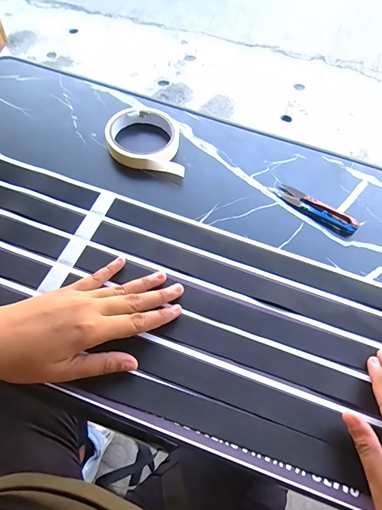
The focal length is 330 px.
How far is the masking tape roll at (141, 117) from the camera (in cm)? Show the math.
Opposite edges: (105, 141), (179, 141)
Physical size ~ 9.6 cm
Apparent size = 179 - 105 = 74 px
Distance = focal length * physical size / apparent size = 330 * 9.6 / 74 = 42.8 cm
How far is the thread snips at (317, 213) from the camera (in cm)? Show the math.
Opposite edges: (278, 188), (355, 231)
Physical size ~ 10.9 cm
Apparent size = sqrt((355 - 278)**2 + (231 - 188)**2) = 88 px
Distance = focal length * physical size / apparent size = 330 * 10.9 / 88 = 40.9 cm
